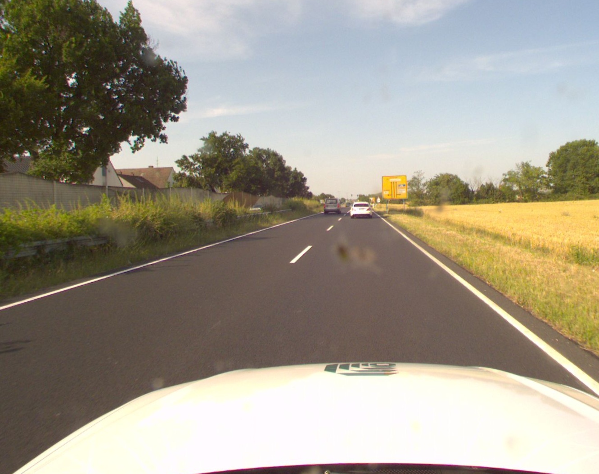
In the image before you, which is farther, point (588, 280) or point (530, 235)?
point (530, 235)

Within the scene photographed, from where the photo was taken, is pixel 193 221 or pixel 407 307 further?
pixel 193 221

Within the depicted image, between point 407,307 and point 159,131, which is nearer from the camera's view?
point 407,307

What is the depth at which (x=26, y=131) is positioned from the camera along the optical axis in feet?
98.3

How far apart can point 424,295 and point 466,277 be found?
6.32ft

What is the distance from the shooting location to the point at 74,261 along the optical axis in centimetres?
1189

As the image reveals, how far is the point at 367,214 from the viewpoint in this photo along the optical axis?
35863 millimetres

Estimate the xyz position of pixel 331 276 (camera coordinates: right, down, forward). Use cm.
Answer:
(69, 76, 889)

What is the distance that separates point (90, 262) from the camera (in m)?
12.1

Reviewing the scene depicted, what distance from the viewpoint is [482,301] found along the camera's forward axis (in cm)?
623

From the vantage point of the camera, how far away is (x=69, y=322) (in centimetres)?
620

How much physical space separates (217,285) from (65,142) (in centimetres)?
3496

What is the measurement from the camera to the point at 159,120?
41.8m

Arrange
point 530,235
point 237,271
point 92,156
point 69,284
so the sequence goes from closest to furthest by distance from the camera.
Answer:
1. point 69,284
2. point 237,271
3. point 530,235
4. point 92,156

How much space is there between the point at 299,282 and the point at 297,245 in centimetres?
674

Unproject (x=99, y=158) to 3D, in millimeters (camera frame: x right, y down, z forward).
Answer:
(-16692, -6708, 39150)

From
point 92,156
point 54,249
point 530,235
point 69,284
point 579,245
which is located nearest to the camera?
point 69,284

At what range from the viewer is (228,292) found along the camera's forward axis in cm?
782

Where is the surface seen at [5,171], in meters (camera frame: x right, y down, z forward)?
(-18.58, -4.29, 30.41)

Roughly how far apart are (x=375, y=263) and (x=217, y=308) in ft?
15.7

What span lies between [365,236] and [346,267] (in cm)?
902

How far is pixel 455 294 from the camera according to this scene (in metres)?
6.78

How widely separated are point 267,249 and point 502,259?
7.34 m
